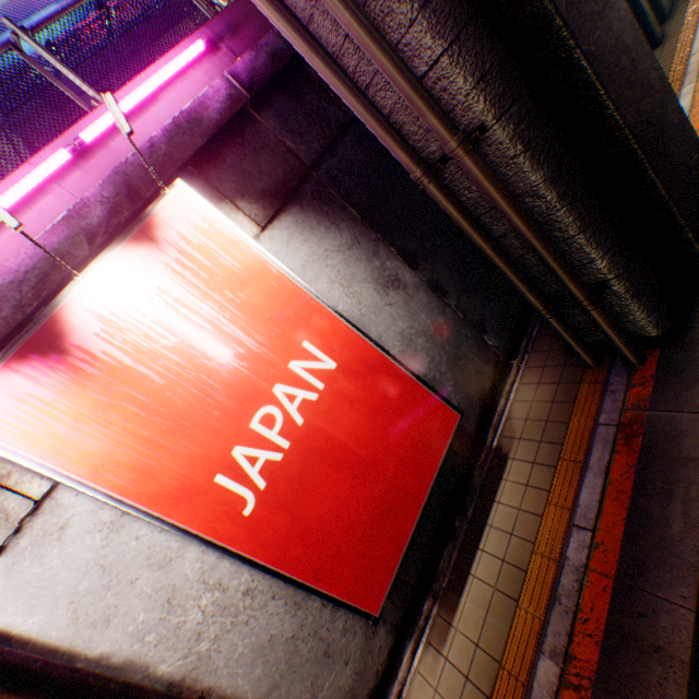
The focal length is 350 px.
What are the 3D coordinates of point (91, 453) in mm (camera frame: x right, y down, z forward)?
(-2122, 857, 2871)

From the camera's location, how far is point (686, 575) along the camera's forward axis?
3256 mm

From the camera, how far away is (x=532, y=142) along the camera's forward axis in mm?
3570

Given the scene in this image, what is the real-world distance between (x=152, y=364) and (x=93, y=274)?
2.95ft

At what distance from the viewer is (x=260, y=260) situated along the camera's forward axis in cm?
373

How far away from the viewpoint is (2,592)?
3008 millimetres

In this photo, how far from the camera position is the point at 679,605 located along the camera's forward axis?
3.17 m

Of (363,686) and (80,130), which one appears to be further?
(363,686)

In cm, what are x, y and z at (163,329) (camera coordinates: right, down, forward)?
(-171, -19, 322)

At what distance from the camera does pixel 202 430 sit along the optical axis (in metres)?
3.28

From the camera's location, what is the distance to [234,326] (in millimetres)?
3523

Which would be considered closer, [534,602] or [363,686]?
[534,602]

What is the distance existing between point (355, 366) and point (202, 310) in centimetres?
177

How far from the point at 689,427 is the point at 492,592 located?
3029 millimetres

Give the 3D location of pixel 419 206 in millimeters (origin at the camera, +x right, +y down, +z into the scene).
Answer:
(1176, -2378, 5832)

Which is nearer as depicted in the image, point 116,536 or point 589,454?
point 116,536

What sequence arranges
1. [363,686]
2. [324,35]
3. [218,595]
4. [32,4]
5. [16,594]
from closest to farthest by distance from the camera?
[16,594], [324,35], [218,595], [363,686], [32,4]

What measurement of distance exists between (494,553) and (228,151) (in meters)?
6.27

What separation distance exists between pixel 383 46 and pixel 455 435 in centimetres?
501

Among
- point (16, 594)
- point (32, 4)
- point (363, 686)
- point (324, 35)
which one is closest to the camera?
point (16, 594)

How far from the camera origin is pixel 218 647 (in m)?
3.75

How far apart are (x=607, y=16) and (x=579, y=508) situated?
548 cm

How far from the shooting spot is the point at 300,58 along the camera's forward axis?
4.98m
